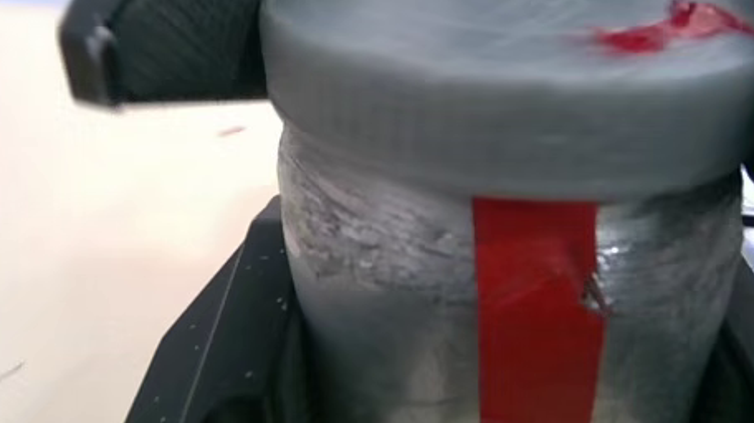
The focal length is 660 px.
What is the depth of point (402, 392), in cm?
6.1
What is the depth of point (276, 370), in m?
0.059
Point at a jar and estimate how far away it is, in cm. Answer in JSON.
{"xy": [516, 408], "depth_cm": 5.9}
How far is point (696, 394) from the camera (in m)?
0.066
